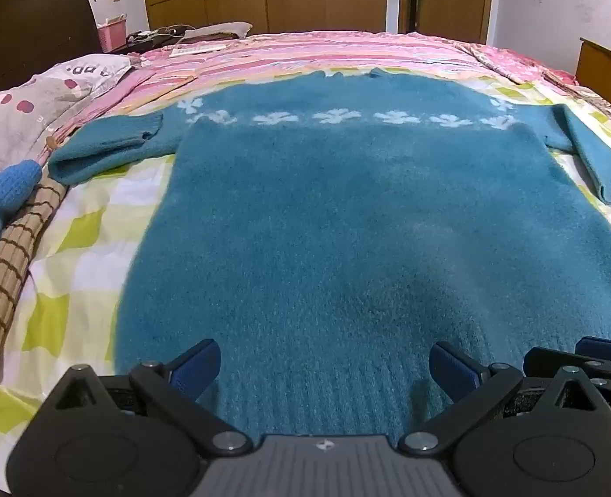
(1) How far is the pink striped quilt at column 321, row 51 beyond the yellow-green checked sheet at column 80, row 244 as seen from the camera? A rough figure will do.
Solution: 0.51 m.
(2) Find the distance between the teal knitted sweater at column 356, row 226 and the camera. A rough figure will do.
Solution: 0.23 m.
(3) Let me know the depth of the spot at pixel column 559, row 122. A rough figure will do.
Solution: 0.37 m.
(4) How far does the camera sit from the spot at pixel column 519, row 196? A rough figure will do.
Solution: 0.26 m.
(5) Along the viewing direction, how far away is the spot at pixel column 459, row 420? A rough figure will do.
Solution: 0.06 m.
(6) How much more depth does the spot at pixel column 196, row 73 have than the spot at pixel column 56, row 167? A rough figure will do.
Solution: 0.42 m.
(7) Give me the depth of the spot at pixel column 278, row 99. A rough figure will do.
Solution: 0.41 m.
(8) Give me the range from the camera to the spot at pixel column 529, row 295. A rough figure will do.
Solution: 0.18 m.
